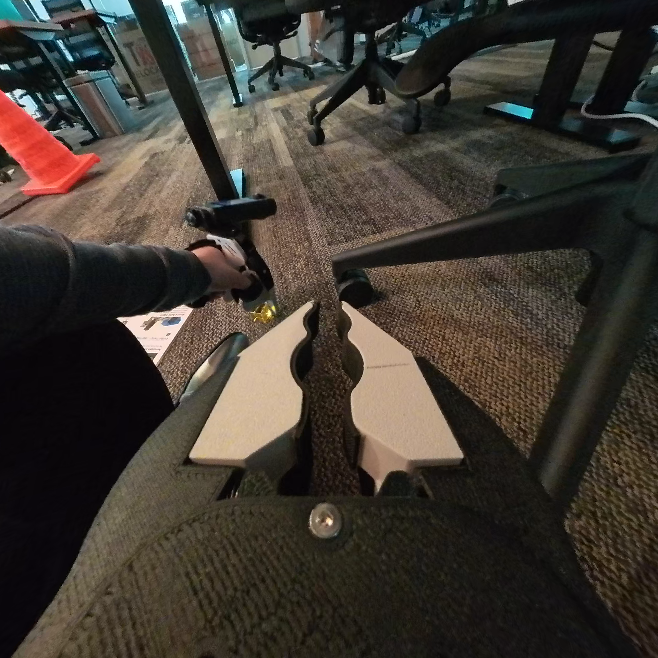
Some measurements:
- pixel [63, 162] z-depth: 1.35 metres
- depth offset pixel [113, 328] relative to pixel [468, 431]: 0.19 metres
- pixel [137, 246] camera range: 0.29 metres
- pixel [137, 246] / pixel [63, 162] distance: 1.69 metres
- depth reading for pixel [78, 378]: 0.20 metres
- pixel [9, 223] distance from lens: 1.16 metres
